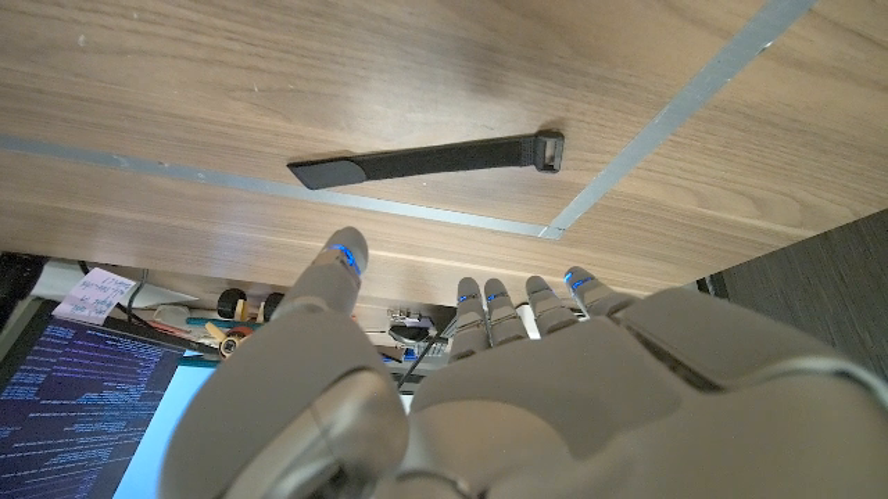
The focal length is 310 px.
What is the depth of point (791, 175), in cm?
21.2
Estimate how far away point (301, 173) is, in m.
0.236
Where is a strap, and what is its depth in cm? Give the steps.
Position in the image: (534, 150)
Edge pixels: (290, 169), (562, 150)
Apparent size = sqrt((562 - 290)^2 + (169 - 150)^2) = 273 px
Physical size ≈ 19.4 cm
Distance = focal length * physical size / apparent size = 310 * 19.4 / 273 = 22.0 cm
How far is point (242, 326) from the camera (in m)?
0.624
